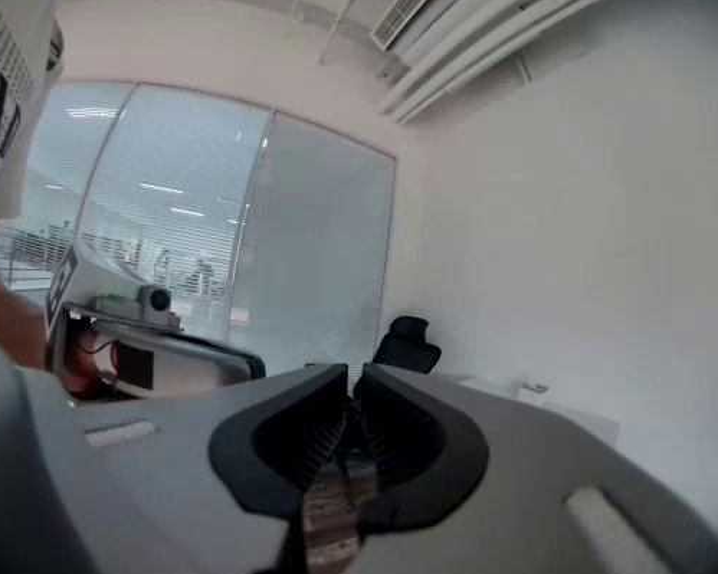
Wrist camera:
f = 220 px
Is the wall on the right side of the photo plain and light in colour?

Yes, it is.

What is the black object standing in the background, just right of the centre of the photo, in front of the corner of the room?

An office chair

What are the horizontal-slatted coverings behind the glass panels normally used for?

Blocking light and providing privacy

the depth at the spot at pixel [430, 219]? Round it. Don't use digits.

One hundred sixty-nine centimetres

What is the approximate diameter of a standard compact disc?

A standard compact disc is about 12 centimetres in diameter.

distance from the point at pixel [531, 392] to the spot at pixel [430, 219]? Round it. Don't use digits.

One hundred thirty-eight centimetres

